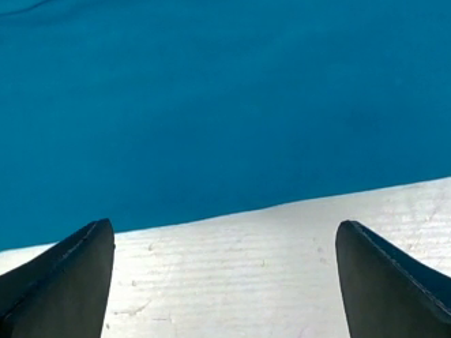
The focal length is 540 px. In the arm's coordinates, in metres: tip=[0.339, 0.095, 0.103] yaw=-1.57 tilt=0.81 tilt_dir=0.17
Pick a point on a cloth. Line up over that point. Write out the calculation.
Cloth: at (153, 55)
Spot straight below the gripper: (260, 193)
Offset right in the image ≈ -0.048 m
Offset up in the image ≈ 0.061 m
Image right, in the arm's axes = (cos(yaw), sin(yaw)) = (cos(-1.57), sin(-1.57)) = (0.001, -1.000)
Image up, in the arm's axes = (-sin(yaw), cos(yaw)) = (1.000, 0.001)
Move = offset right * image right + offset up * image up = -0.048 * (0.001, -1.000) + 0.061 * (1.000, 0.001) = (0.061, 0.048) m
Goal = tip + move = (0.339, 0.095) + (0.061, 0.048) = (0.400, 0.143) m
Distance to move = sqrt(0.061^2 + 0.048^2) = 0.078 m
Lined up to begin with (within 0.02 m)? 0.078 >= 0.02, so no
